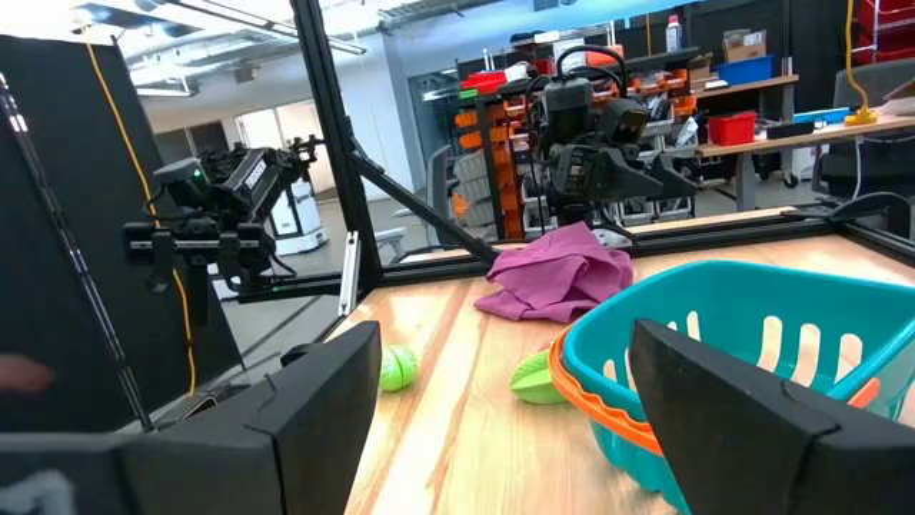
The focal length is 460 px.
Say the move that gets the fingers lined up with the green ball at <398, 358>. Report lengths in centimeters.
Answer: left: 7.3, down: 20.2
Is the teal slotted plastic basket at <844, 335> less than 20 cm from the gripper's fingertips? Yes or no?
Answer: no
What's the approach distance from the fingertips to the green ball at <398, 358> (centimeters)? Leave out the unit.
Answer: 30.9
